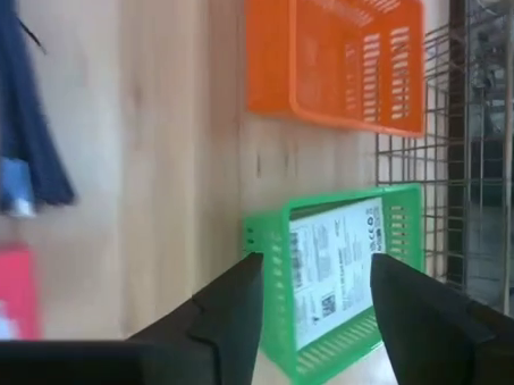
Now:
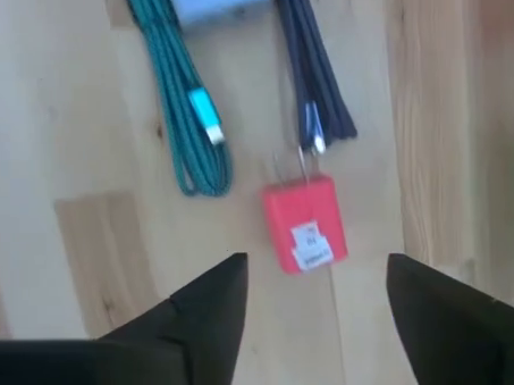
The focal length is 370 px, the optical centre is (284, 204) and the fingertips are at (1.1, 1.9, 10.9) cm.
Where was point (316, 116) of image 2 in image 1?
[23, 177]
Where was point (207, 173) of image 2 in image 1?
out of view
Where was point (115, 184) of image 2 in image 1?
out of view
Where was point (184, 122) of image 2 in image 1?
out of view
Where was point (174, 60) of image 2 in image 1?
out of view
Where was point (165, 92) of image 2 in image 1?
out of view
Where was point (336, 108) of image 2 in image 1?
[49, 170]
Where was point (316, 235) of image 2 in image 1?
out of view
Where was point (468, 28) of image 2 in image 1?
[197, 121]
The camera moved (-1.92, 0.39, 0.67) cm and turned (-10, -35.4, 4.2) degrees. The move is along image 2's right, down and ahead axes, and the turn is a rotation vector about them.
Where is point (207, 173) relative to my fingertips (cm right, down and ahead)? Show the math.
Same point in image 1: out of view, so can't triangulate
Depth ≈ 17.6 cm
Right of the camera = (x - centre x) · depth / focal length = (207 - 284) · 17.6 / 370 = -3.7 cm
Down from the camera = (y - centre y) · depth / focal length = (173 - 204) · 17.6 / 370 = -1.5 cm
From the fingertips = (right, down, depth) - fingertips = (-3.7, -1.5, 17.6) - (1.1, 1.9, 10.9) = (-4.8, -3.4, 6.7) cm
Would the fingertips close on that exact spot? no
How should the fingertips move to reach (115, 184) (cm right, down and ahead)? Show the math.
Same point in image 1: out of view, so can't triangulate
Depth ≈ 18.2 cm
Right of the camera = (x - centre x) · depth / focal length = (115 - 284) · 18.2 / 370 = -8.3 cm
Down from the camera = (y - centre y) · depth / focal length = (184 - 204) · 18.2 / 370 = -1.0 cm
From the fingertips = (right, down, depth) - fingertips = (-8.3, -1.0, 18.2) - (1.1, 1.9, 10.9) = (-9.4, -2.9, 7.3) cm
Would the fingertips close on that exact spot? no
